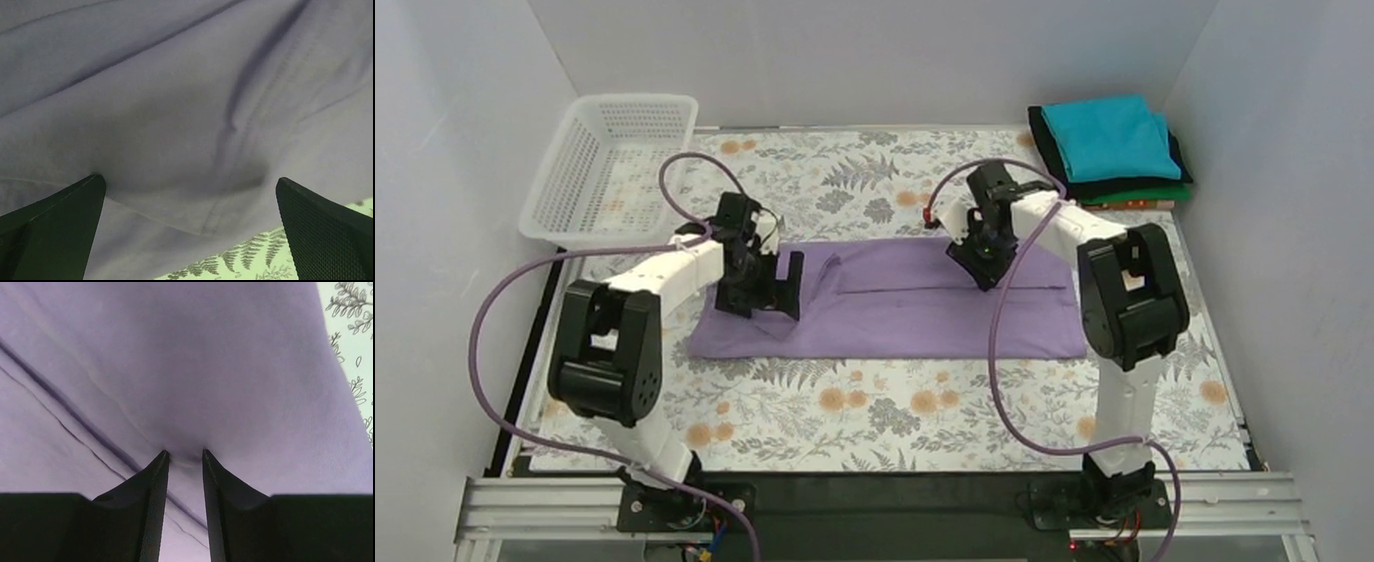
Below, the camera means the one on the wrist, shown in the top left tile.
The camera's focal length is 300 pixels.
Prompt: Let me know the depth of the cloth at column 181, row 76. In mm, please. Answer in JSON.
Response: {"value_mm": 130}

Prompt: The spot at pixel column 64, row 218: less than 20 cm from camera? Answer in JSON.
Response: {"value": true}

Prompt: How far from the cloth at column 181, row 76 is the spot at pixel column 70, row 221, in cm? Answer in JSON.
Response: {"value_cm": 7.4}

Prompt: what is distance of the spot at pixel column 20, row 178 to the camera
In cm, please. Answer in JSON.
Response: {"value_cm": 13.3}

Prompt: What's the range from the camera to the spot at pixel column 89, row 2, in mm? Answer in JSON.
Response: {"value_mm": 112}

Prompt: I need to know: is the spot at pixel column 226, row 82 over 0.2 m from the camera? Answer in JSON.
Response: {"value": false}

